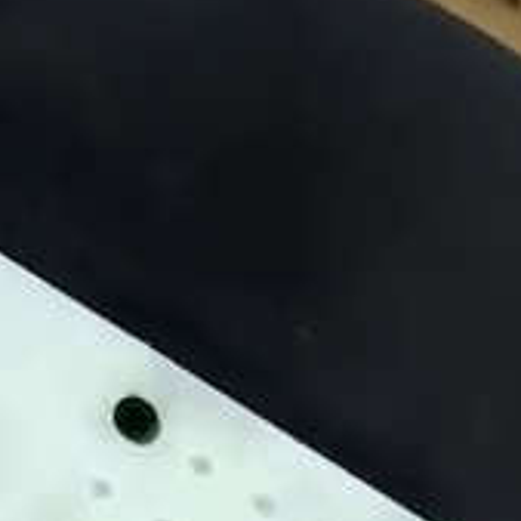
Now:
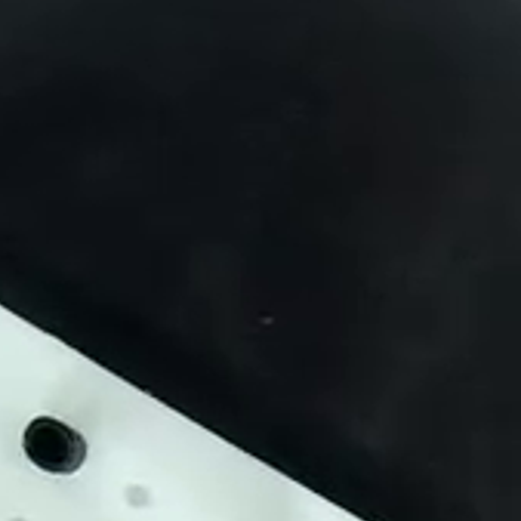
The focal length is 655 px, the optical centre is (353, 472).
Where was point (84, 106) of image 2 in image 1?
[155, 146]
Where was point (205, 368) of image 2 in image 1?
[256, 366]
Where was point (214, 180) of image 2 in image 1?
[264, 216]
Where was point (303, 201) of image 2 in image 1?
[335, 237]
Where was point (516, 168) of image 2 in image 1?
[504, 215]
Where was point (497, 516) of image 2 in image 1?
[487, 493]
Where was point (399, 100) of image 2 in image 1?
[411, 156]
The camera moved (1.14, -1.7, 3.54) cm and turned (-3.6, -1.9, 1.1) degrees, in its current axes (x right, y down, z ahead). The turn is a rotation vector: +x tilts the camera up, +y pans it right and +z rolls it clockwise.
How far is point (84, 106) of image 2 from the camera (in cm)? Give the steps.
In image 1: (155, 146)
Lens distortion: too large to triangulate
Depth ≈ 13.7 cm
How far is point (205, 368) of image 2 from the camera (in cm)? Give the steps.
In image 1: (256, 366)
Lens distortion: small
With the camera's turn undone = (256, 366) rotated by (3.6, 1.9, -1.1) degrees = (275, 326)
Parallax in x = 275 - 205 = 70 px
Pixels from centre = 275 - 353 = -78 px
Depth = (focal length × move right - pixels from centre × move ahead) / parallax = (655 × 1.14 - (-78) × 3.54) / 70 = (746.7 - (-276.12)) / 70 = 1022.82 / 70 = 14.6 cm
